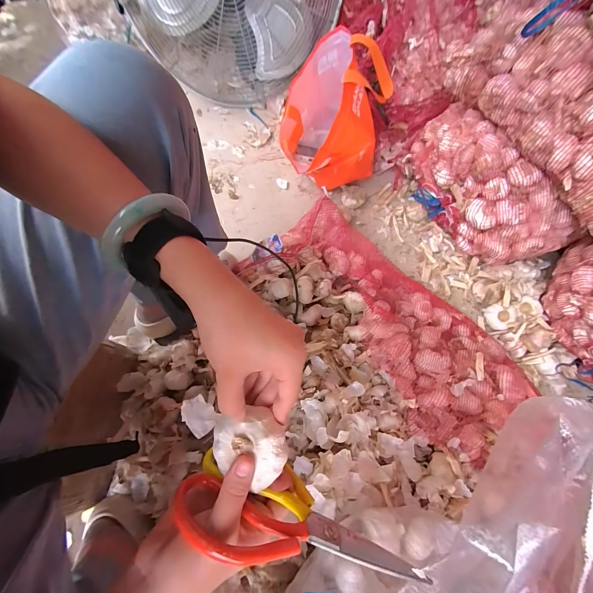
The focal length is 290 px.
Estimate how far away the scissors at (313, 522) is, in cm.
22.5
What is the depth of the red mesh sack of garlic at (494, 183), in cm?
60.8
